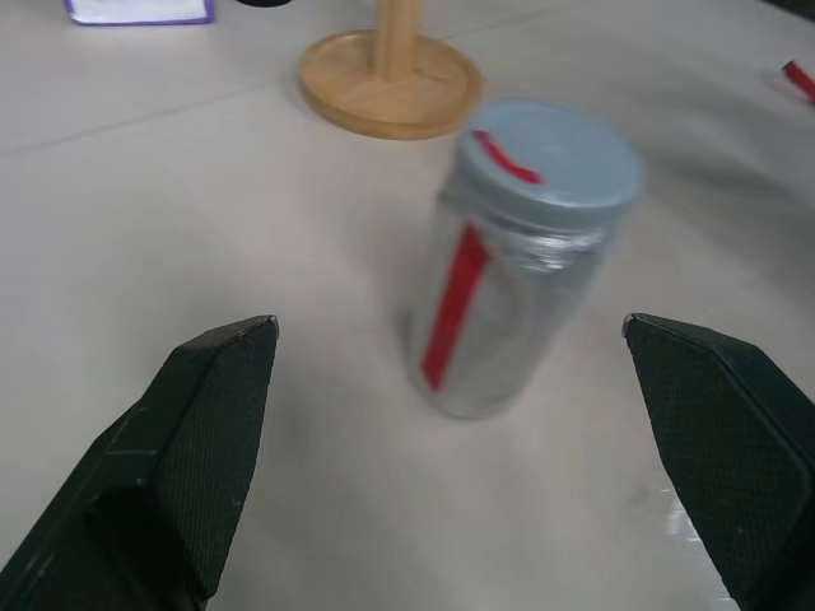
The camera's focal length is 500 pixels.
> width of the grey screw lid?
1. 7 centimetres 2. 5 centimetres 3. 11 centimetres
2. 5 centimetres
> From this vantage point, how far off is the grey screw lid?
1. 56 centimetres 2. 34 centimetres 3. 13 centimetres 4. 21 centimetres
3. 13 centimetres
